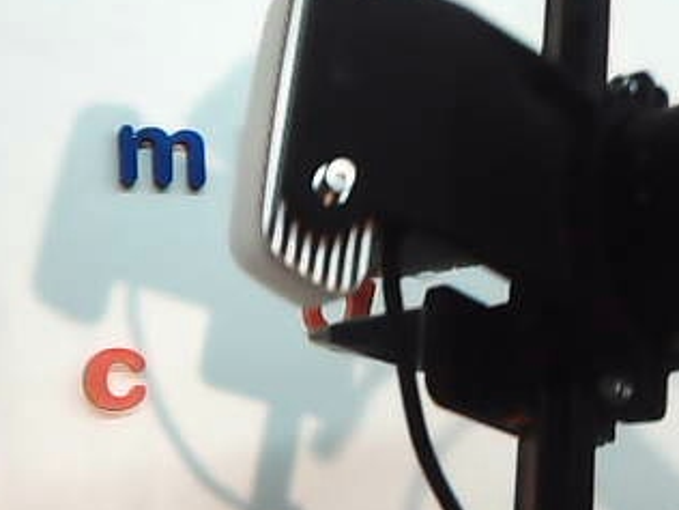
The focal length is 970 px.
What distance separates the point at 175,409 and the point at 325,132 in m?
0.228

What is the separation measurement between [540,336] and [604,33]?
0.093 meters

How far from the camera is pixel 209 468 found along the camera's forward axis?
1.247ft

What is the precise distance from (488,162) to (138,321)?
219 mm

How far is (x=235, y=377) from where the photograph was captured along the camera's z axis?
391mm

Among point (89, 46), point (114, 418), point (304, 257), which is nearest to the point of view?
point (304, 257)

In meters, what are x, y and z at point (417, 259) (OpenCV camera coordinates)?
(0.016, 0.001, 0.202)

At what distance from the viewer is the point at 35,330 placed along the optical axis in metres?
0.368

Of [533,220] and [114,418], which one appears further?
[114,418]

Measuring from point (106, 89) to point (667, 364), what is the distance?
0.259 m

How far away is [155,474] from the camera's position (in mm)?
372

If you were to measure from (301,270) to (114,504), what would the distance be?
0.740ft

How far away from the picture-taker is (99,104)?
39.3 cm

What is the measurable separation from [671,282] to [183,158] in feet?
0.804

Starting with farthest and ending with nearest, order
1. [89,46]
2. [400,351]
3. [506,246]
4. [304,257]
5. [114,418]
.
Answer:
[89,46] → [114,418] → [400,351] → [506,246] → [304,257]

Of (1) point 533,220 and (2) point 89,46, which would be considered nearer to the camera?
(1) point 533,220

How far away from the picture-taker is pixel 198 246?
0.396 metres

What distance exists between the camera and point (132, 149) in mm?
390

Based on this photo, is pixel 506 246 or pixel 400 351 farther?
pixel 400 351

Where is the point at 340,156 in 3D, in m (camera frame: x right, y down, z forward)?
(0.000, -0.018, 0.176)

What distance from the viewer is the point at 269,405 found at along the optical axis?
1.289 feet

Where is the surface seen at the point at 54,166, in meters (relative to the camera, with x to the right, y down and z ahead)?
(-0.108, -0.033, 0.382)

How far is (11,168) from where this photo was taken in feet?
1.235
